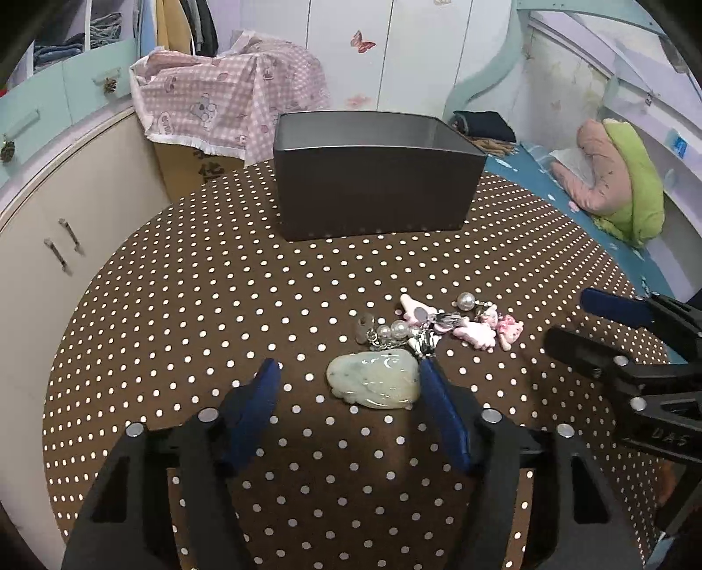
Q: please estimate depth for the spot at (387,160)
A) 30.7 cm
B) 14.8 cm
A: B
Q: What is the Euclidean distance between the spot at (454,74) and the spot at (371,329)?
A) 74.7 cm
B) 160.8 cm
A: B
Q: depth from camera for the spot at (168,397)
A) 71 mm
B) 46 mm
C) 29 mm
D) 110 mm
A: D
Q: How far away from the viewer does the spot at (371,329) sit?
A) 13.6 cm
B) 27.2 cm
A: A
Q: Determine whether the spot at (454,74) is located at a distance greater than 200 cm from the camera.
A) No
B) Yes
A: A
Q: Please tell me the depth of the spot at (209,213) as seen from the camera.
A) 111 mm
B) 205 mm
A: B
